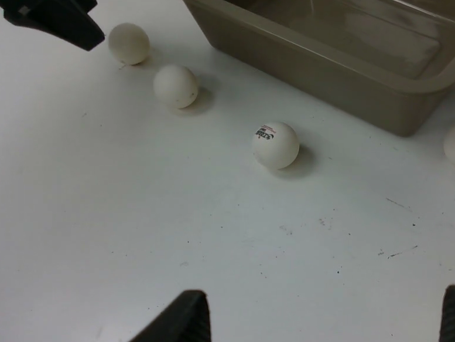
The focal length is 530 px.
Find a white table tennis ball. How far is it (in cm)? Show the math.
Pixel: (276, 146)
Edge pixels: (252, 145), (299, 145)
Size in the image = 299 − 252 = 47 px
Real size ≈ 3.9 cm
Distance from the camera = focal length × real size ÷ size in the image = 530 × 3.9 ÷ 47 = 44.0 cm
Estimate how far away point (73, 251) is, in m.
0.424
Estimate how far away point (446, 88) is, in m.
0.381
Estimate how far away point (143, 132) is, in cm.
49.4
